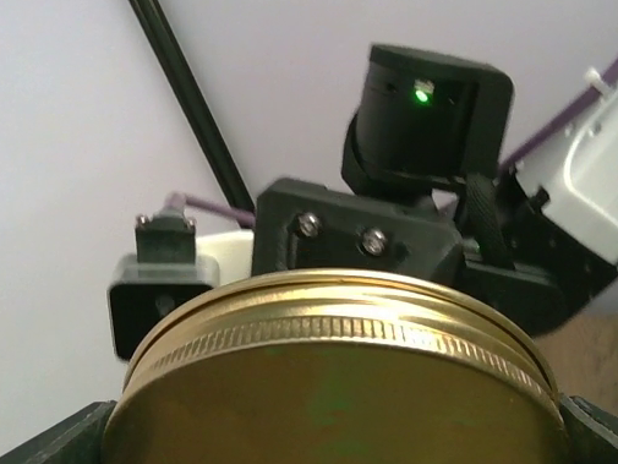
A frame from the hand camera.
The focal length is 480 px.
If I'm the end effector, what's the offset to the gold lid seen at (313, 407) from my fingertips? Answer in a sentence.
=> Head 0.003 m to the left, 0.023 m up and 0.018 m back.
